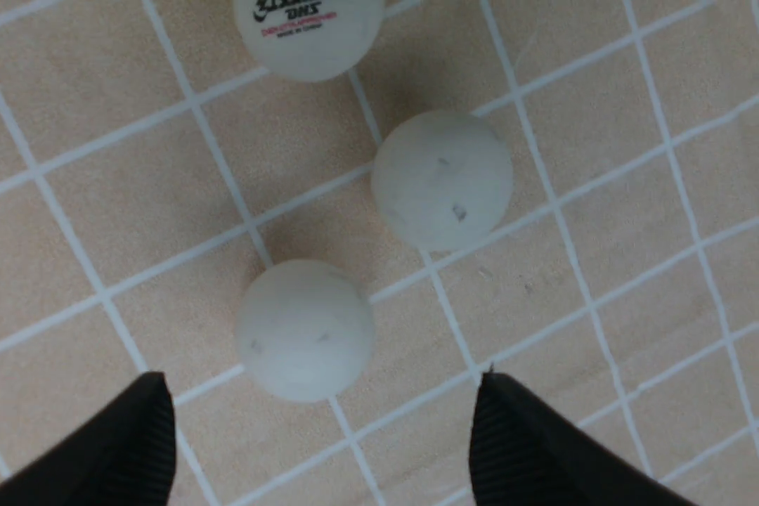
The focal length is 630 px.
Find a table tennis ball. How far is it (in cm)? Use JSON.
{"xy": [304, 329], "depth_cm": 16.3}
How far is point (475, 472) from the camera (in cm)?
11.6
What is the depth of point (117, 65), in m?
0.181
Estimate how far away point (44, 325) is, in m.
0.185
